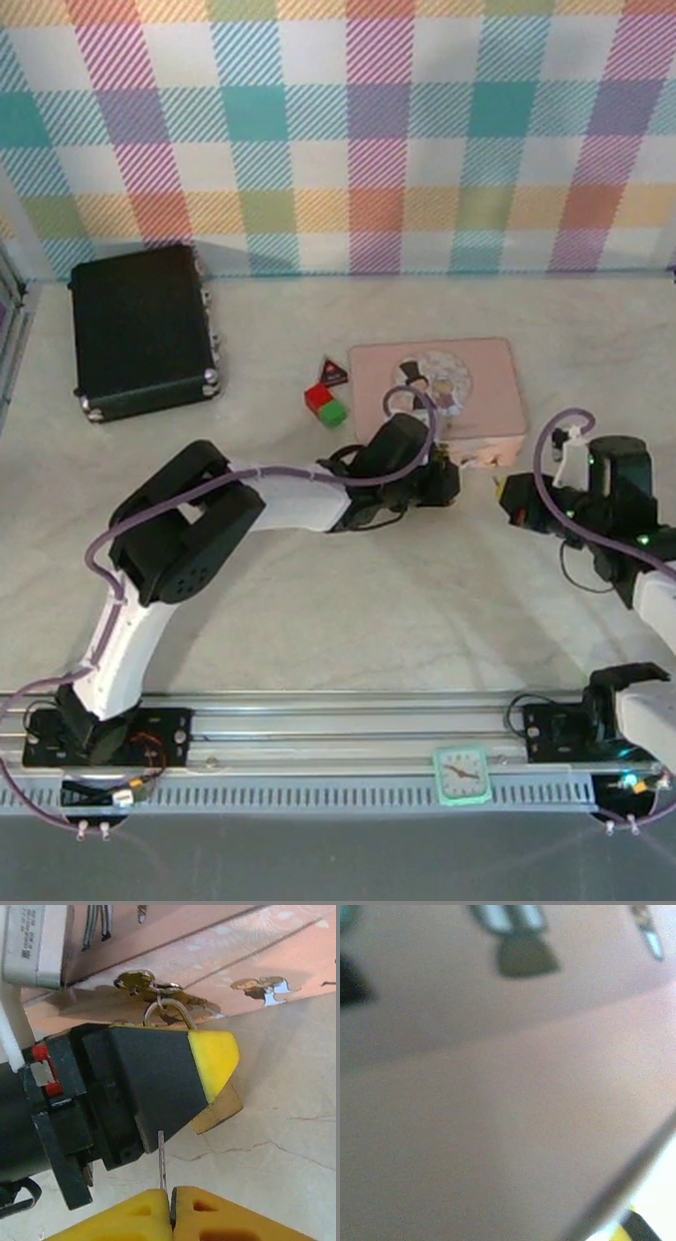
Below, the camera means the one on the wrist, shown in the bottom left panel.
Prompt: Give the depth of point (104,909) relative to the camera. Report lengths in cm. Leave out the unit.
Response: 19

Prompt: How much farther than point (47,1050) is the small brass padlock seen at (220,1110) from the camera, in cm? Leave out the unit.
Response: 7

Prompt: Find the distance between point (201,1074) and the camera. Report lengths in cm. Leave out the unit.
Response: 18

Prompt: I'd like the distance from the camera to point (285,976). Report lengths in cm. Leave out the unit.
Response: 18

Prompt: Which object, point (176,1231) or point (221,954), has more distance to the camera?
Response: point (221,954)

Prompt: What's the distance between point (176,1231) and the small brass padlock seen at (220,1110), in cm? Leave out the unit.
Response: 15

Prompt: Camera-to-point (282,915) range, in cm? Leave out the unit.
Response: 13

